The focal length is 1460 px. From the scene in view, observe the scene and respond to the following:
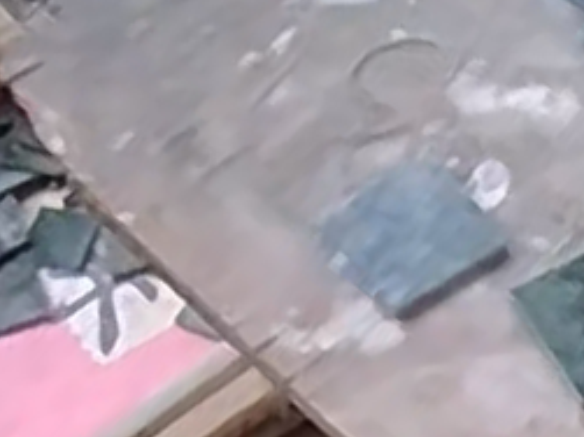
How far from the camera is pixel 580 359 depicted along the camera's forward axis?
0.493 metres

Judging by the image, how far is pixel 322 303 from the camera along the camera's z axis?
1.715 feet

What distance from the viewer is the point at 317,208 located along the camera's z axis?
0.541m

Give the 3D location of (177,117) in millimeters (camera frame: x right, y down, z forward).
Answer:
(-43, -39, 565)

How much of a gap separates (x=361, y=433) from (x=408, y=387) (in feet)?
0.075

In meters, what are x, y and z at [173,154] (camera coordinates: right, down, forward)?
(-0.044, -0.024, 0.557)

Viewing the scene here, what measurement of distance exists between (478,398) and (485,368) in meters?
0.011

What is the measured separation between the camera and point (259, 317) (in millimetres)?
524

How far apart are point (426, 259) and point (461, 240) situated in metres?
0.015

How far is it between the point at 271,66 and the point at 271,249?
0.271 ft

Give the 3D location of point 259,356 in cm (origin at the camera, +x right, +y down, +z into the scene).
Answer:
(-1.1, 4.7, 51.4)

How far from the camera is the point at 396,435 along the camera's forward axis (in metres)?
0.493

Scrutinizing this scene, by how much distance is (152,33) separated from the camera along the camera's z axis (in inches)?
23.17

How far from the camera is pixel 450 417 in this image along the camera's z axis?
495 millimetres

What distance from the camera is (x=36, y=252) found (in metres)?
1.091

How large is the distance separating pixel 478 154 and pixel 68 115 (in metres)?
0.155

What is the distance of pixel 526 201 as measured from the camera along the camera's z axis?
53.2 cm

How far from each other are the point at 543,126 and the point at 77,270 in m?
0.592
